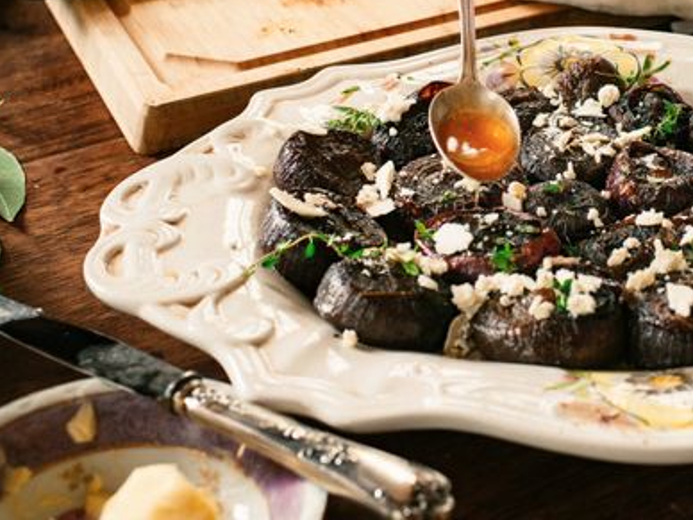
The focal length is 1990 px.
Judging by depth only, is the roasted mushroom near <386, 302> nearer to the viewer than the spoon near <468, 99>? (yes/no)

yes

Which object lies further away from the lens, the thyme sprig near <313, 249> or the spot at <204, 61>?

The spot at <204, 61> is further away.

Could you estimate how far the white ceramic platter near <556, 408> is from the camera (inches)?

Depth: 30.8 in.

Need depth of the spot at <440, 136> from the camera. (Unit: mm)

The camera is 957 mm from the spot at <440, 136>.

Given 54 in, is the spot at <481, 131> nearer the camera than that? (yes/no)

yes

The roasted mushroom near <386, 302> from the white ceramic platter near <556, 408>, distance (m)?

About 0.094 m.

